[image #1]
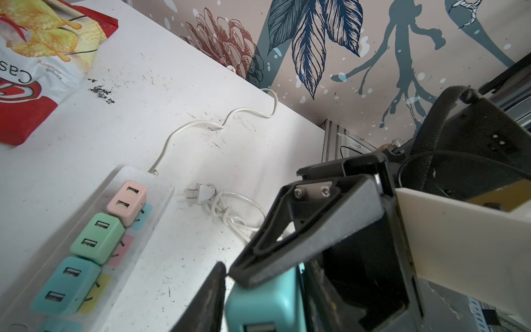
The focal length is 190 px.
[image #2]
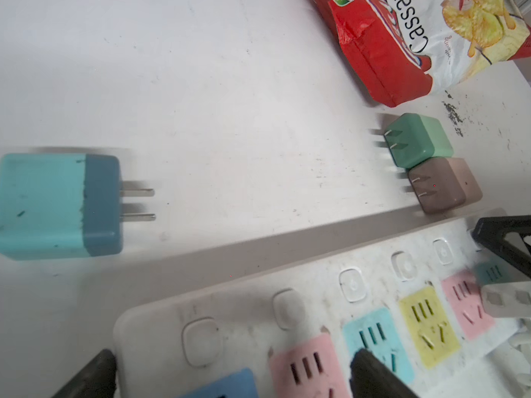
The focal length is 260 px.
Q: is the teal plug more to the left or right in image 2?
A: right
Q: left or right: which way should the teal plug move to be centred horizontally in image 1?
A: right
